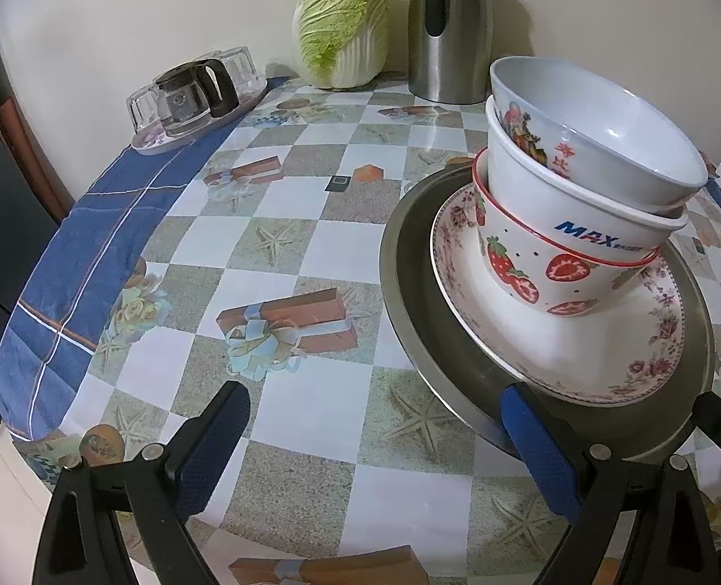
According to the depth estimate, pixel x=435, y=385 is 12 cm from the camera.
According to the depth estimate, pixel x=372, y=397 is 19 cm from the camera.
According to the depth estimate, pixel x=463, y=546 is 13 cm from the camera.
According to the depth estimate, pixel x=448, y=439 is 17 cm from the camera.
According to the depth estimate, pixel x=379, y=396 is 19 cm from the camera.
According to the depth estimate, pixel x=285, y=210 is 28 cm from the camera.
